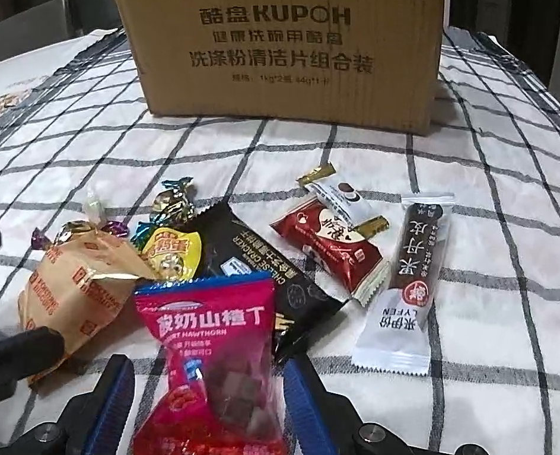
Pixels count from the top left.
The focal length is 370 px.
From where the picture was taken, the spot at (423, 255) is about 6.5 inches away.
Of the spot at (388, 360) and the spot at (72, 113), the camera is farther from the spot at (72, 113).
The 3D distance between the spot at (388, 360) and the spot at (509, 232) comes to 4.9 inches.
